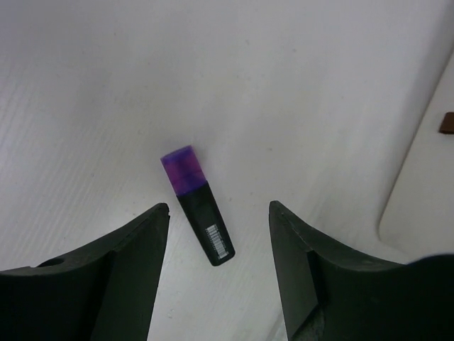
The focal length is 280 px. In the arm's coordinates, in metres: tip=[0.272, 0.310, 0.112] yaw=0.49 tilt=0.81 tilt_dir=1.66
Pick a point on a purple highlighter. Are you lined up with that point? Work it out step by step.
Purple highlighter: at (181, 166)
Going straight down, the gripper lands at: (185, 185)
Error right in the image ≈ -0.002 m
Error up in the image ≈ 0.015 m
Image right, in the arm's axes = (cos(yaw), sin(yaw)) = (cos(0.49), sin(0.49)) = (0.882, 0.471)
Image up, in the arm's axes = (-sin(yaw), cos(yaw)) = (-0.471, 0.882)
Move = error right × image right + error up × image up = -0.002 × (0.882, 0.471) + 0.015 × (-0.471, 0.882) = (-0.009, 0.012) m
New position = tip + move = (0.272, 0.310) + (-0.009, 0.012) = (0.263, 0.322) m
Distance to move = √((-0.009)² + 0.012²) = 0.015 m
Lined up (within 0.02 m)? 0.015 < 0.02, so yes
